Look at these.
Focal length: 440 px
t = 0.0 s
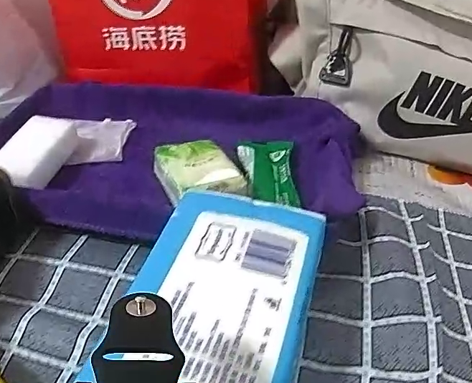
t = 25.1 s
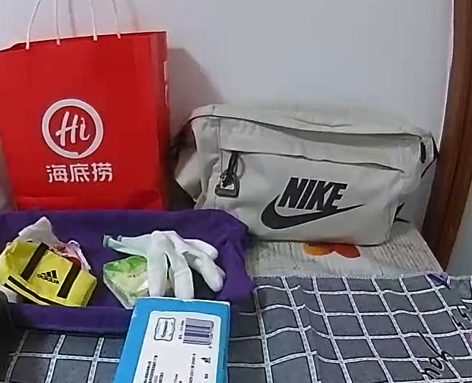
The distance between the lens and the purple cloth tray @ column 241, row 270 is fifty centimetres.
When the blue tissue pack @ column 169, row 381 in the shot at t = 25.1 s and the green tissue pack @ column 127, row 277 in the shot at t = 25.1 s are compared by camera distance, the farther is the green tissue pack.
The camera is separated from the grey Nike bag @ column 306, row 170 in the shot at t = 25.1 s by fifty-nine centimetres.
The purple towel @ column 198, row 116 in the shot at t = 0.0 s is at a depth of forty-seven centimetres.
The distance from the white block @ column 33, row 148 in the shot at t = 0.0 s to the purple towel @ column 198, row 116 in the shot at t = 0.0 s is eighteen centimetres.
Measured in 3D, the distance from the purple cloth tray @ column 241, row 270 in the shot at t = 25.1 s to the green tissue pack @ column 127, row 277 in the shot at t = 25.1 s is thirteen centimetres.
